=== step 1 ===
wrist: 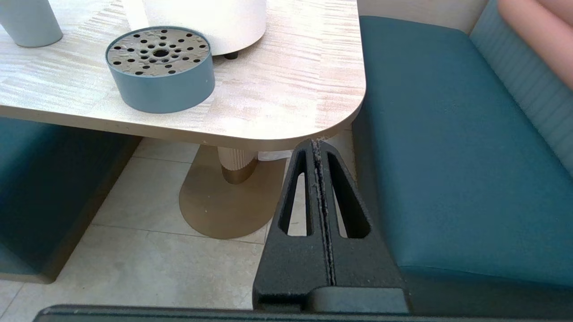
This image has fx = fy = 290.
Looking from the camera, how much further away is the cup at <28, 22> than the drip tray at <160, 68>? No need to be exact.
71 mm
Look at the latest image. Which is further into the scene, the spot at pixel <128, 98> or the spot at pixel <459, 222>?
The spot at pixel <459, 222>
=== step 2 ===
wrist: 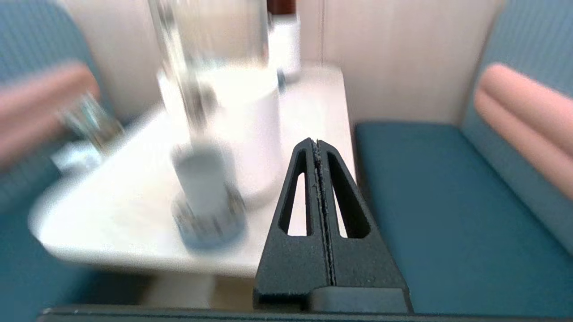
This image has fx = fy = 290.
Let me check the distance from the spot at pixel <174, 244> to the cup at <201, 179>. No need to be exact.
136 mm
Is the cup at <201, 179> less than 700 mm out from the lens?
Yep
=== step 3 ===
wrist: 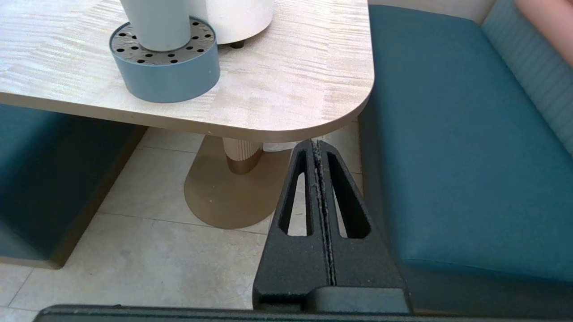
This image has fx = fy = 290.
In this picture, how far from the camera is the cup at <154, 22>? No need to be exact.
301 mm
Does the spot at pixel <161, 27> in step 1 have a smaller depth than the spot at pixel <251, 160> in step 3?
Yep
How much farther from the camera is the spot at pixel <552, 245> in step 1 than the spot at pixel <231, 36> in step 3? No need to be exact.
188 mm
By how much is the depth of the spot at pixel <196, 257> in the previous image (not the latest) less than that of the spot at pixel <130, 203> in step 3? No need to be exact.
613 mm
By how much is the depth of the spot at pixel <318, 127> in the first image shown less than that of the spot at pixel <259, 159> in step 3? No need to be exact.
889 mm
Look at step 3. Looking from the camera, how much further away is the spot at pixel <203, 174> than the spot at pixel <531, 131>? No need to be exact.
406 mm
